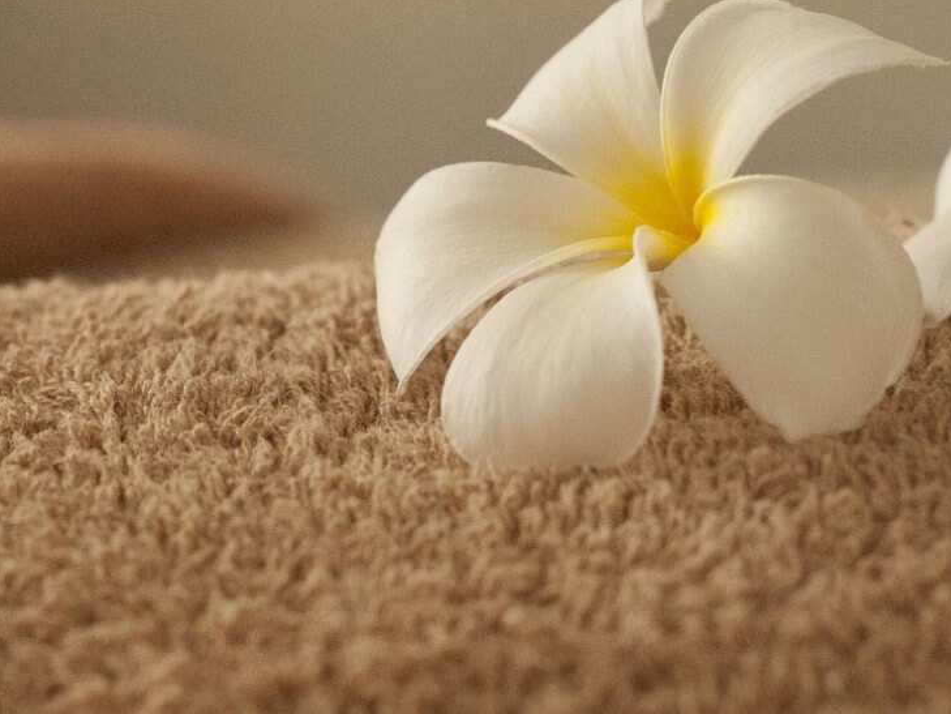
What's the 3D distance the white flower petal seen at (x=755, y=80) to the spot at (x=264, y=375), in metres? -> 0.069 metres.
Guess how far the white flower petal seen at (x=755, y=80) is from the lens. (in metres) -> 0.335 metres.
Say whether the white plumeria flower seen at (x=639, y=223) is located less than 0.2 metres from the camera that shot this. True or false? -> False.
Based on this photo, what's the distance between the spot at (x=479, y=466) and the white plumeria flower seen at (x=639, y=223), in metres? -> 0.038 metres.
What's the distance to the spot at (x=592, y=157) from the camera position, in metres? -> 0.349 metres.
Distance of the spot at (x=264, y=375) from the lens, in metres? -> 0.358 metres.
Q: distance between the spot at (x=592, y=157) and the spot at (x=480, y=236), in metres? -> 0.019 metres.
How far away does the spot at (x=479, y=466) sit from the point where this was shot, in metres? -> 0.328 metres.
